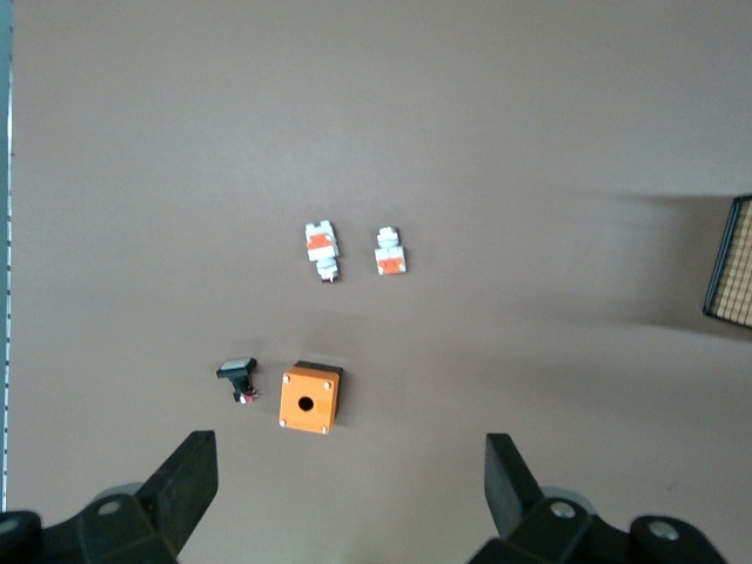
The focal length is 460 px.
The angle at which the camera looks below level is 80 deg.
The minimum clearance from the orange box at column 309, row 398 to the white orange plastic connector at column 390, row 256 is 153 mm.
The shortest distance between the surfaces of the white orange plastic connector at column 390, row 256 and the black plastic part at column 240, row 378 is 235 mm.
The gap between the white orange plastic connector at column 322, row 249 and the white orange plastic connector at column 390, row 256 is 55 mm.
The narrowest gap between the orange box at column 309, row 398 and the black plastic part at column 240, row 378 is 65 mm.
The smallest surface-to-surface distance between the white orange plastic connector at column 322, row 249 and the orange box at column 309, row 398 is 120 mm.
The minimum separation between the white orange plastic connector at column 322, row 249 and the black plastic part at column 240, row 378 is 168 mm.
